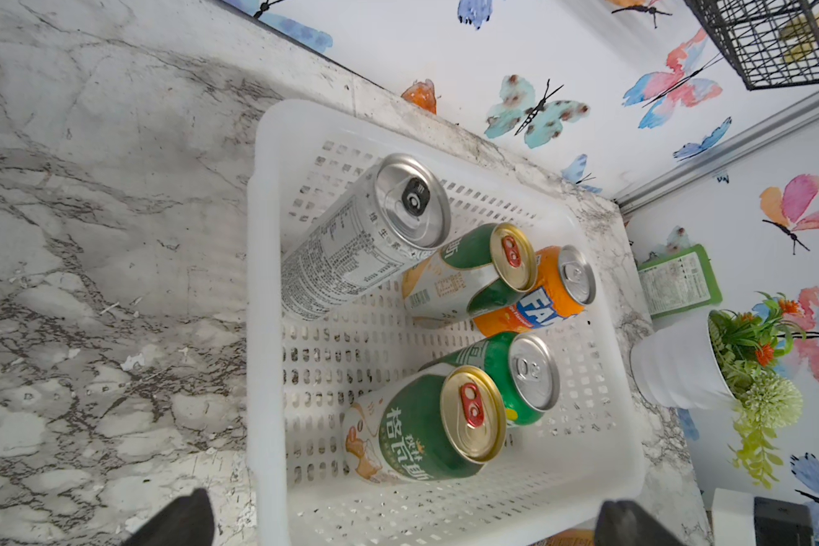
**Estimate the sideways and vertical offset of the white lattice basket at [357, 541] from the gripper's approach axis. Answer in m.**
left by 0.02; down by 0.13

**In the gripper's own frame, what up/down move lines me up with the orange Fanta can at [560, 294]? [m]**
down by 0.08

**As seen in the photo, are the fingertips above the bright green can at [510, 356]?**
no

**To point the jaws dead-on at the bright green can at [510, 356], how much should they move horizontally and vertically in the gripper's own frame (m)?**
right by 0.07; down by 0.08

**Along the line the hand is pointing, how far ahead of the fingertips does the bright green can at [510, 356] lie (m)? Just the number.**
0.17

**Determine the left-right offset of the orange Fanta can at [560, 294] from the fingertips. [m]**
right by 0.13

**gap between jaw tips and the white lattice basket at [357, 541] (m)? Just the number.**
0.16

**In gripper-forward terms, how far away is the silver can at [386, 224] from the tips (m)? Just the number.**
0.14

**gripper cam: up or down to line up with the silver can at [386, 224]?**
up

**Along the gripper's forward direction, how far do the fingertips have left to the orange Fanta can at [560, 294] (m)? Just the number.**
0.25

